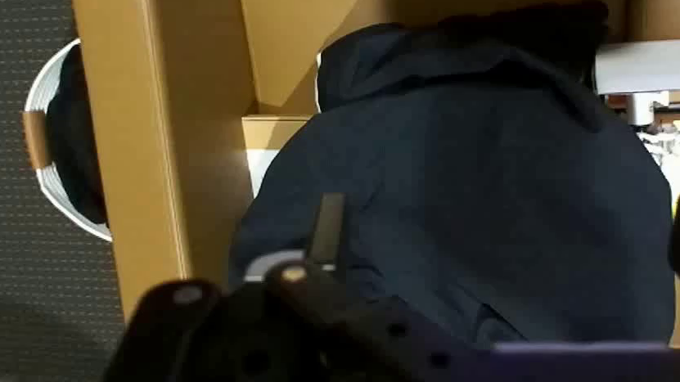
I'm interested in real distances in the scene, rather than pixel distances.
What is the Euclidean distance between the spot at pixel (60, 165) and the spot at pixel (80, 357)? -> 68.2 cm
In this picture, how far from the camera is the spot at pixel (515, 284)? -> 67.4 cm
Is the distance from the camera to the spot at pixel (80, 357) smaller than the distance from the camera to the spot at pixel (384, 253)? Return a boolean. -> false
